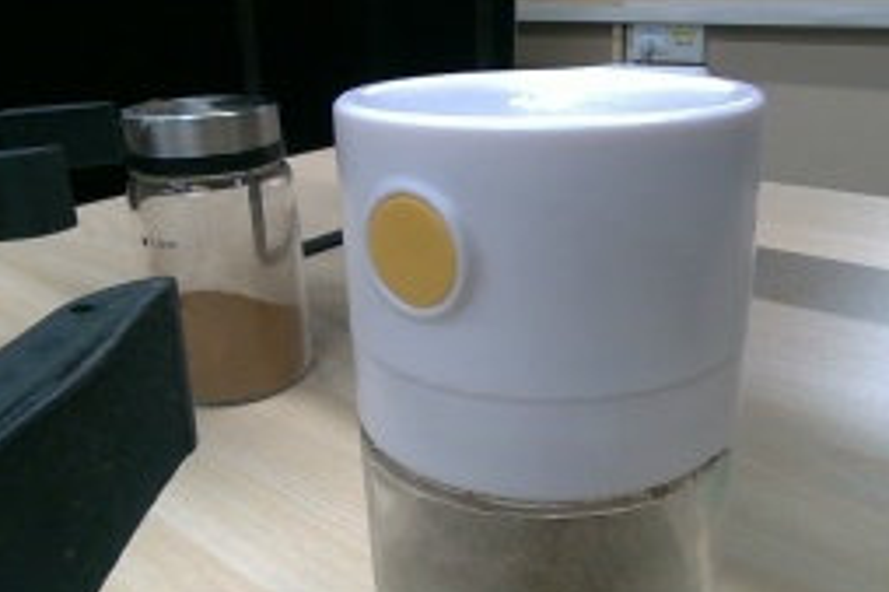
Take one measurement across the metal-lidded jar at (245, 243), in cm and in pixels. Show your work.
True span ≈ 6.0 cm
Opposite edges: (145, 260), (300, 235)
Span in the image = sqrt((300 - 145)^2 + (260 - 235)^2) = 157 px
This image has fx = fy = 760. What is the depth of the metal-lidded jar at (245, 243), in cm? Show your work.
Distance = focal length * true span / span in the image = 760 * 6.0 / 157 = 29.0 cm
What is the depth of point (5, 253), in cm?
48.1
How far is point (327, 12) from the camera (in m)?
1.606
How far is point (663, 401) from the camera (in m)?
0.094
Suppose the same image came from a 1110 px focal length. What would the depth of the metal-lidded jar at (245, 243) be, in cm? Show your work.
Distance = focal length * true span / span in the image = 1110 * 6.0 / 157 = 42.4 cm
